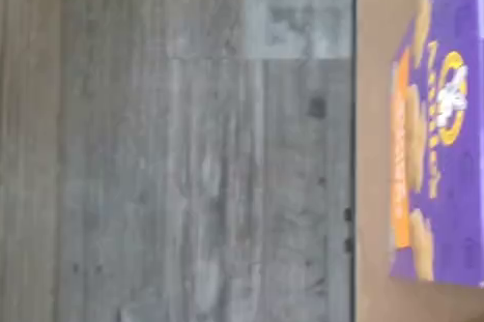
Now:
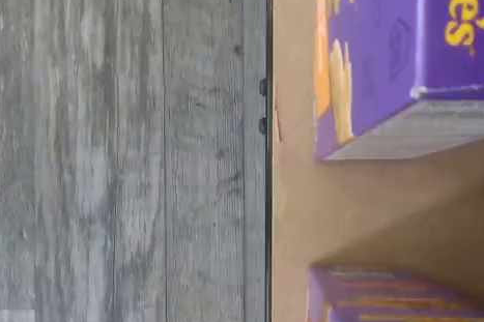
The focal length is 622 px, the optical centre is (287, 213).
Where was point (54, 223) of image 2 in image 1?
[177, 319]
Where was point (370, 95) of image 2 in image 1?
[450, 266]
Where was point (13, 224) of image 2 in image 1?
[146, 320]
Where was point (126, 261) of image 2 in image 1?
out of view
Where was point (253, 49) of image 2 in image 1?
[334, 181]
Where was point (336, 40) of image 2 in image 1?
[417, 209]
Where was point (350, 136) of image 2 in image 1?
[430, 280]
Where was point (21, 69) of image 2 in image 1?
[155, 199]
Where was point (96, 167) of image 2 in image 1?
[211, 274]
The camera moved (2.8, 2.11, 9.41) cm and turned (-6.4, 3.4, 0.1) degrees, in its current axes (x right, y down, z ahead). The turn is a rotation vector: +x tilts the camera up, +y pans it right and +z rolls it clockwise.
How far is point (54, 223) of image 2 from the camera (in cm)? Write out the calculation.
In image 1: (177, 319)
Lens distortion: small
With the camera's turn undone = (177, 319) rotated by (6.4, -3.4, -0.1) degrees = (140, 250)
Disparity in x = 140 - 54 = 86 px
Pixels from centre = 140 - 287 = -147 px
Depth = (focal length × move right - pixels from centre × move ahead) / disparity = (622 × 2.8 - (-147) × 9.41) / 86 = (1741.6 - (-1383.27)) / 86 = 3124.87 / 86 = 36.3 cm
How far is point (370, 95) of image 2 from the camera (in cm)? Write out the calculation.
In image 1: (450, 266)
Lens distortion: small
With the camera's turn undone = (450, 266) rotated by (6.4, -3.4, -0.1) degrees = (411, 196)
Disparity in y = 196 - 95 = 101 px
Pixels from centre = 196 - 213 = -17 px
Depth = (focal length × move down - pixels from centre × move ahead) / disparity = (622 × 2.11 - (-17) × 9.41) / 101 = (1312.42 - (-159.97)) / 101 = 1472.39 / 101 = 14.6 cm
